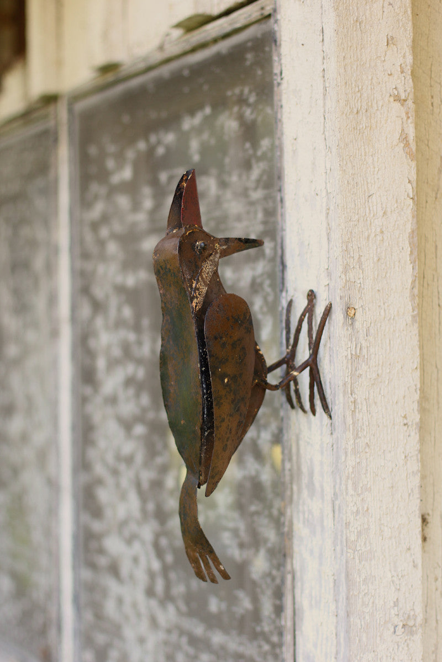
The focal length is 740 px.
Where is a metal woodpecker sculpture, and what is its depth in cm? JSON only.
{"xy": [212, 362], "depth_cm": 55.5}
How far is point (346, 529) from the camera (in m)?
0.61
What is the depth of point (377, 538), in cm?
62.4
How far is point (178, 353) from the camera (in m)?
0.59
